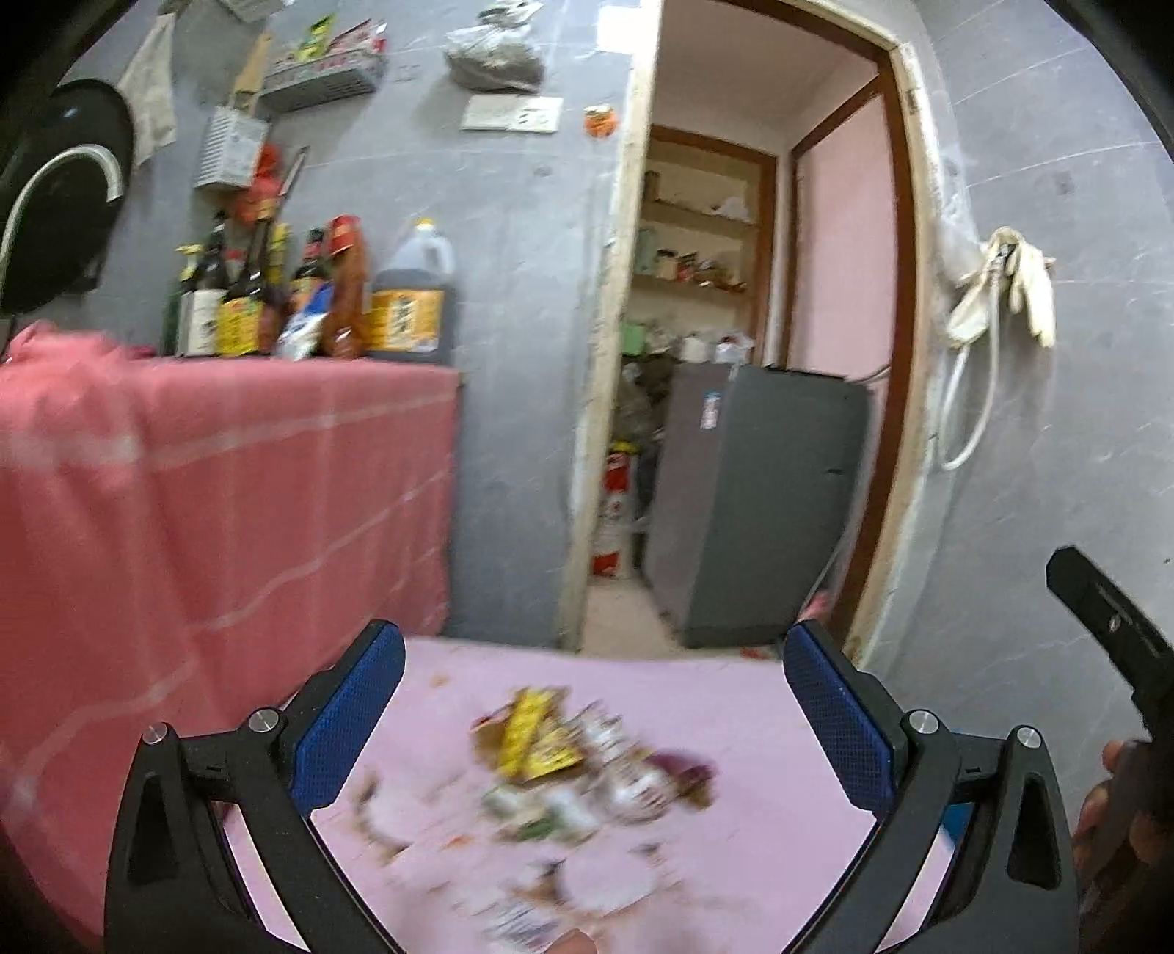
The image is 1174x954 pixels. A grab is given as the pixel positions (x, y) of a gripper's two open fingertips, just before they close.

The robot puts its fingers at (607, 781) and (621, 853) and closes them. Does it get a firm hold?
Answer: No

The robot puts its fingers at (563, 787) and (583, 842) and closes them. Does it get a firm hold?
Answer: Yes

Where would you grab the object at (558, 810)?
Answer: [[522, 790], [539, 845]]

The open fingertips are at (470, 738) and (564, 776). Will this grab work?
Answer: Yes

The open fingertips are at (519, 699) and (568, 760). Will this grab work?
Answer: Yes

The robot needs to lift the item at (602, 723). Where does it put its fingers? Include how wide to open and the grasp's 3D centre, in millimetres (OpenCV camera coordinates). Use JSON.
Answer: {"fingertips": [[470, 729], [578, 776]], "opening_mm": 78, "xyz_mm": [-42, 162, 247]}

